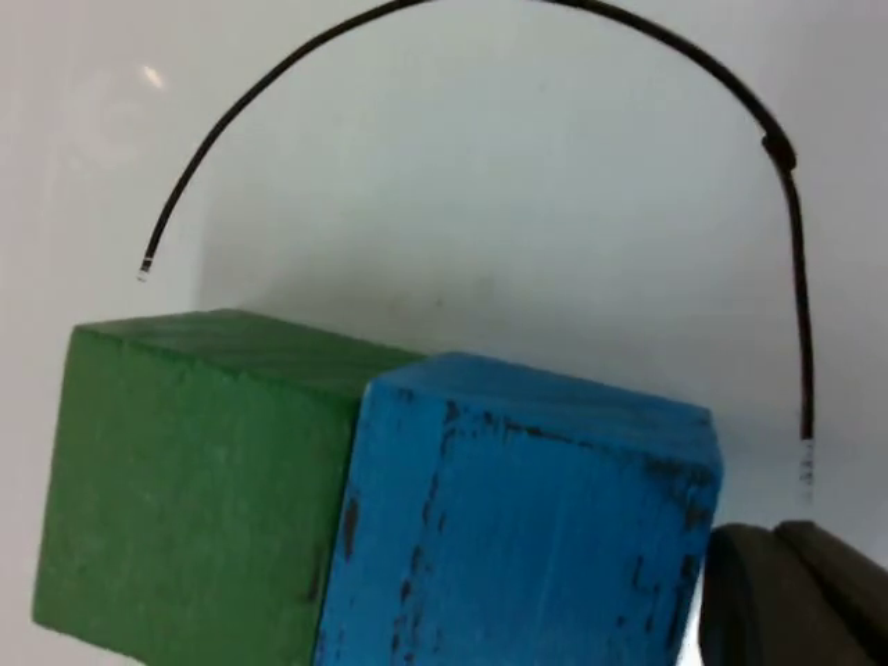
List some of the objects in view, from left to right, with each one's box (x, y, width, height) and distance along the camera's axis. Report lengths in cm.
- green wooden block: [33, 311, 385, 355], 13.0 cm
- black wire: [140, 0, 674, 440], 15.2 cm
- blue wooden block: [315, 354, 407, 312], 11.7 cm

